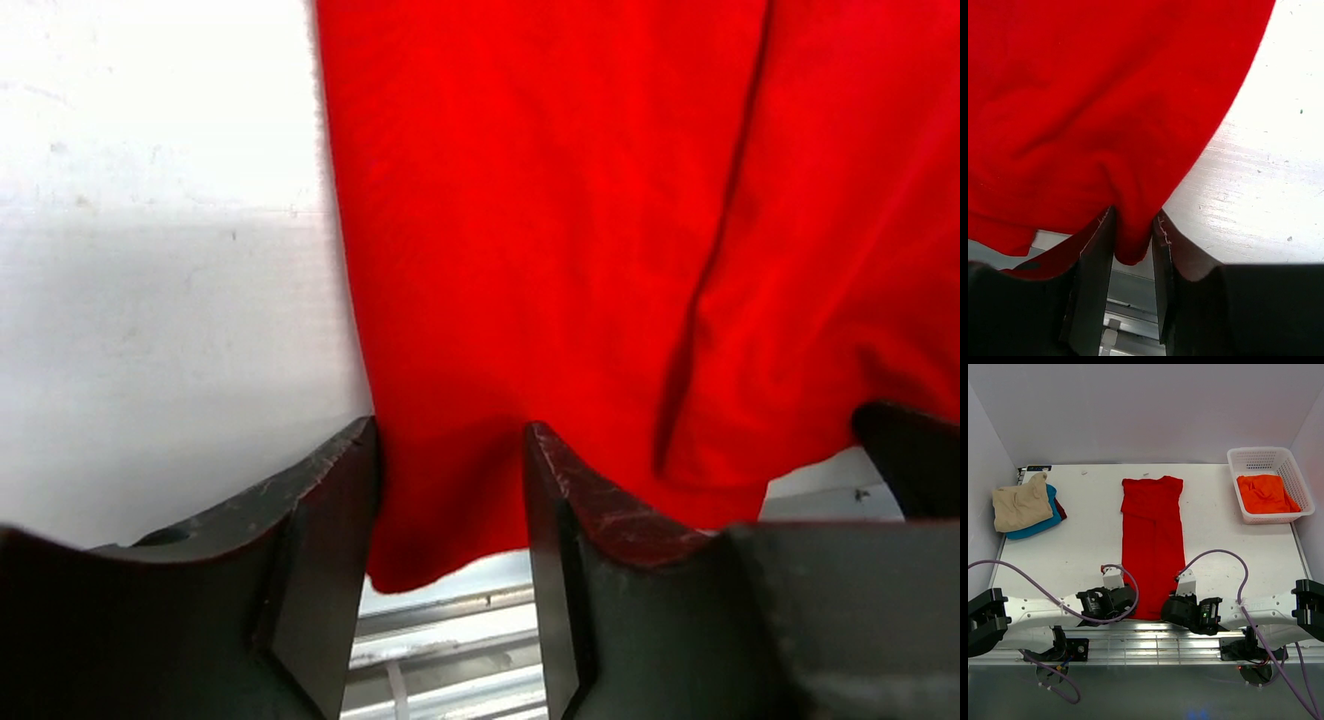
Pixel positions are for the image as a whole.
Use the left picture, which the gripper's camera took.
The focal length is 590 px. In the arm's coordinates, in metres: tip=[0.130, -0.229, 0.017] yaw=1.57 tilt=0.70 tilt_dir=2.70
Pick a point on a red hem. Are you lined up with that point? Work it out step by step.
Red hem: pixel (405, 567)
Going straight down, the gripper lands at: (446, 430)
Gap right in the image ~ -0.012 m
Gap up in the image ~ -0.038 m
Image right, in the arm's axes = (cos(yaw), sin(yaw)) = (cos(1.57), sin(1.57)) = (0.001, 1.000)
Image up, in the arm's axes = (-sin(yaw), cos(yaw)) = (-1.000, 0.001)
Move = gap right * image right + gap up * image up = -0.012 * (0.001, 1.000) + (-0.038) * (-1.000, 0.001) = (0.038, -0.012) m
Target = tip + move = (0.130, -0.229) + (0.038, -0.012) = (0.168, -0.241) m
Length of the move = sqrt(0.038**2 + (-0.012)**2) = 0.040 m
Lined up (within 0.02 m)? 0.040 >= 0.02, so no
